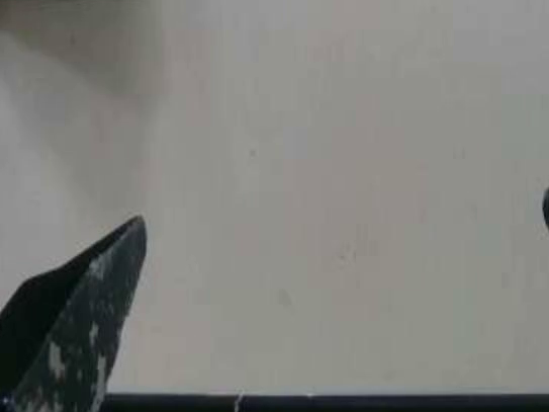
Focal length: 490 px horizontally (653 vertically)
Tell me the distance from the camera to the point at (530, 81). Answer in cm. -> 45.5
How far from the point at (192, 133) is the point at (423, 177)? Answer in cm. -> 23.3
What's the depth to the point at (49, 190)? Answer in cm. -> 50.9
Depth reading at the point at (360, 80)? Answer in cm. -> 46.0
